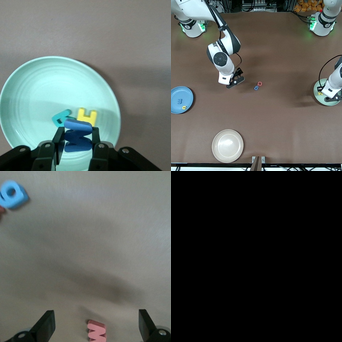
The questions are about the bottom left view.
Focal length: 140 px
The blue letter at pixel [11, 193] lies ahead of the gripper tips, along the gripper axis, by 1.9 cm.
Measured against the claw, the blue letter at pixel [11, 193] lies left.
